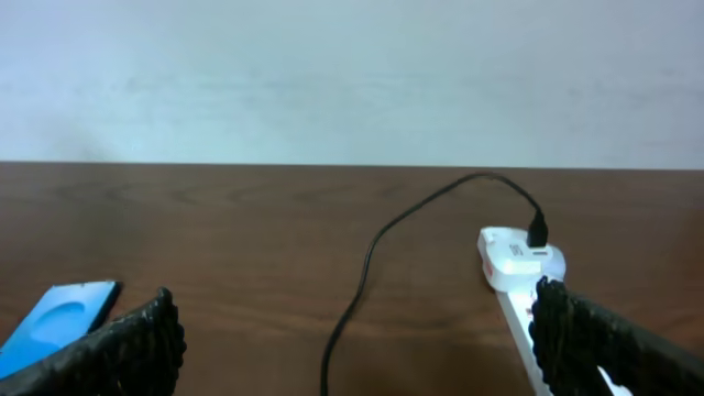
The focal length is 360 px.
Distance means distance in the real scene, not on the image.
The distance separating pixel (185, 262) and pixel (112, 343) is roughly 391mm.
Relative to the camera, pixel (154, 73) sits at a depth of 566mm.
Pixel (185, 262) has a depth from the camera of 428mm.
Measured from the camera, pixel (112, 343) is 70mm away.
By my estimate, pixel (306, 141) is 608mm from the camera.
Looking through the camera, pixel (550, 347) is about 86mm away.
